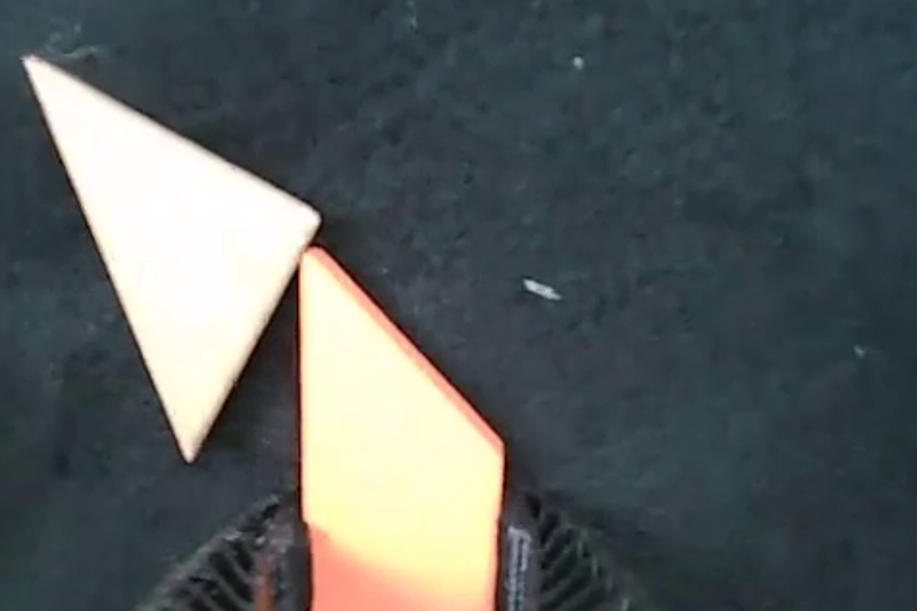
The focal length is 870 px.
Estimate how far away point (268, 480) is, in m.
0.119
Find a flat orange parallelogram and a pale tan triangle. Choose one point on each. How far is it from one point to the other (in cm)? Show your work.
Flat orange parallelogram: at (399, 415), depth: about 11.4 cm
Pale tan triangle: at (182, 241), depth: about 10.6 cm
Offset across the image: about 3.3 cm
Depth offset = 11.4 - 10.6 = 0.8 cm
Total distance = sqrt(offset across the image^2 + depth offset^2) = sqrt(3.3^2 + 0.8^2) = 3.4 cm
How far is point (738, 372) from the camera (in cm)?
11.6
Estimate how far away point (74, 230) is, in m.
0.109
